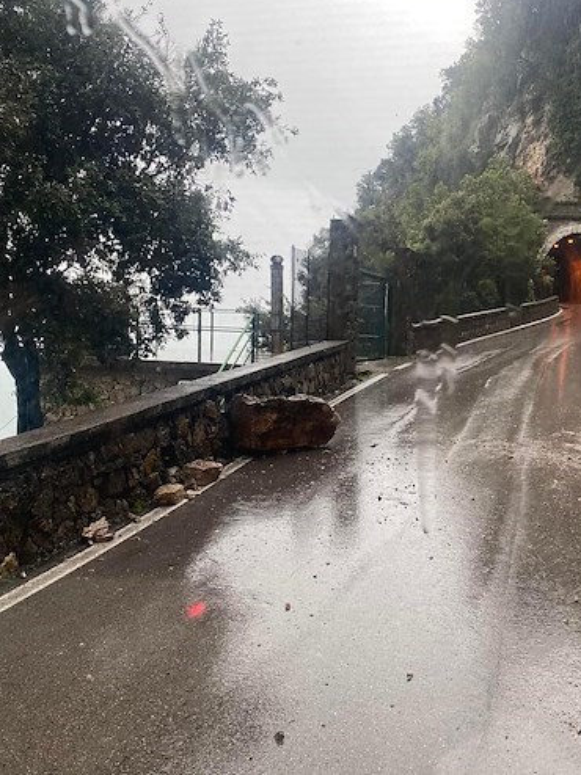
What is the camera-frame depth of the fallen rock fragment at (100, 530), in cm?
589.5
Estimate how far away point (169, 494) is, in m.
6.922
